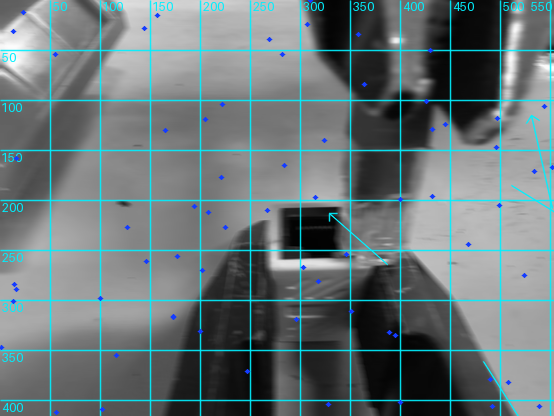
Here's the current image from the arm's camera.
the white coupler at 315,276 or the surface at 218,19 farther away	surface at 218,19
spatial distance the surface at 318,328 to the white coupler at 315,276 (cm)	1.9
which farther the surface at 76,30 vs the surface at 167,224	surface at 76,30
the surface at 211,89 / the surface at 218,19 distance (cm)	10.1
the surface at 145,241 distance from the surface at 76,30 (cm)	10.0
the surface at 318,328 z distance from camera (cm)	8.1
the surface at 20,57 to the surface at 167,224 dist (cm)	7.7
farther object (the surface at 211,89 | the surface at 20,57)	surface at 211,89
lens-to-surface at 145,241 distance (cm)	10.7
